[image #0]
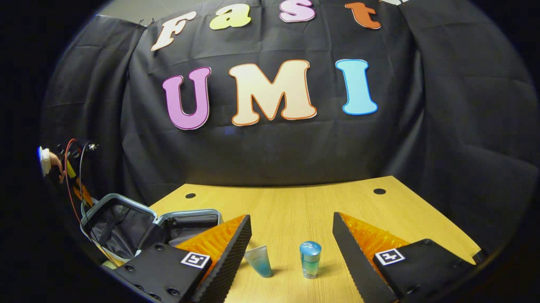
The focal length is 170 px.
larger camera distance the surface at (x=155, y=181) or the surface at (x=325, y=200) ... surface at (x=155, y=181)
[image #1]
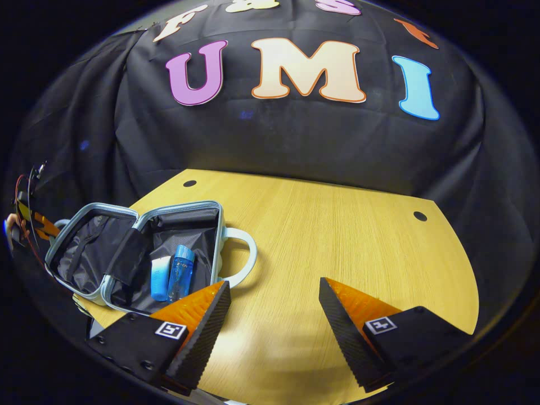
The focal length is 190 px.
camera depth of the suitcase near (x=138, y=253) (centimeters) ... 30.7
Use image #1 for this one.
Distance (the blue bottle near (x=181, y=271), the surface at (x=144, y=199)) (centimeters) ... 45.4
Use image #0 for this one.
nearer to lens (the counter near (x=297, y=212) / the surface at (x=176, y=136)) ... counter near (x=297, y=212)
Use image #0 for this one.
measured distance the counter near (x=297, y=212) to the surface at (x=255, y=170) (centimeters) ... 31.0
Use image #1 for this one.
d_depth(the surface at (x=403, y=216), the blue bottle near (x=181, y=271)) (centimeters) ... 17.1
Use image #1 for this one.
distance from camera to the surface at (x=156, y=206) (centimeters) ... 54.6
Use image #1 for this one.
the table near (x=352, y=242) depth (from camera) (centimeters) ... 40.7
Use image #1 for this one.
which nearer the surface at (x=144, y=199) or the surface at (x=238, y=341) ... surface at (x=238, y=341)
